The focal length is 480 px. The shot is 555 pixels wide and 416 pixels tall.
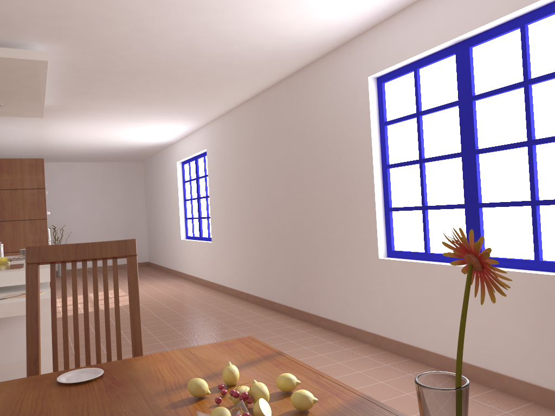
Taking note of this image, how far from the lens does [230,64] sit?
4403 mm

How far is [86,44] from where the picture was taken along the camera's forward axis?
3.70m

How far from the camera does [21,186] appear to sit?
20.3 feet

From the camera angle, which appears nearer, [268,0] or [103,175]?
[268,0]

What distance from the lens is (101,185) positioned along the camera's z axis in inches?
437

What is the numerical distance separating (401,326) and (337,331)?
2.85ft

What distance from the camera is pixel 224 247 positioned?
6842 mm

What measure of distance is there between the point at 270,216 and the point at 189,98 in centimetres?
167

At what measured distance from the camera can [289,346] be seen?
3.99 metres

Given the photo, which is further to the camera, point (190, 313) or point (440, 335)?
point (190, 313)

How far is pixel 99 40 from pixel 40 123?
3.43 meters

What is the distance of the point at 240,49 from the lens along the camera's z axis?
401cm

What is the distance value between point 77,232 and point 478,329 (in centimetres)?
976

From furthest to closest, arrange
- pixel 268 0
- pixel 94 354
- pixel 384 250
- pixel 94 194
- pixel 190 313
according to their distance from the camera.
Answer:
1. pixel 94 194
2. pixel 190 313
3. pixel 94 354
4. pixel 384 250
5. pixel 268 0

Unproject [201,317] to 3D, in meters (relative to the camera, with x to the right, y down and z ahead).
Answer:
(-0.85, 1.21, 5.34)

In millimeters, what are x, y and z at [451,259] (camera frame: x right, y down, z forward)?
(1170, 347, 3226)

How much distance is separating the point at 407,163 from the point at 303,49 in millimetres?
1388

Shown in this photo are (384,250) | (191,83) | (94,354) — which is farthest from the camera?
(191,83)

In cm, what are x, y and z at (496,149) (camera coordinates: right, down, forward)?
(131, -35, 288)

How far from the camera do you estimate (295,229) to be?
195 inches

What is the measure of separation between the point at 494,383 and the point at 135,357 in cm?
235

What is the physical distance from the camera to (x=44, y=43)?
11.9 feet
